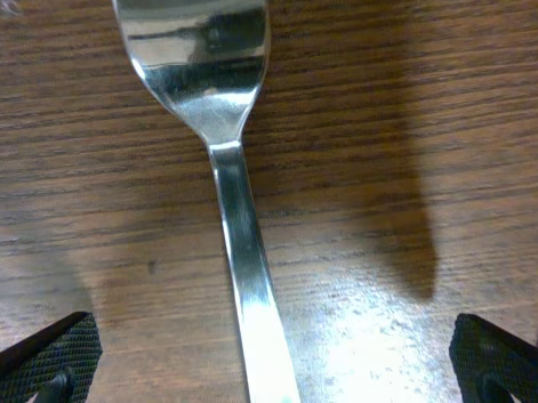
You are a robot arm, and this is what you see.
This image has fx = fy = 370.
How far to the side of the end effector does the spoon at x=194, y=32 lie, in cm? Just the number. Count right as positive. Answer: -1.4
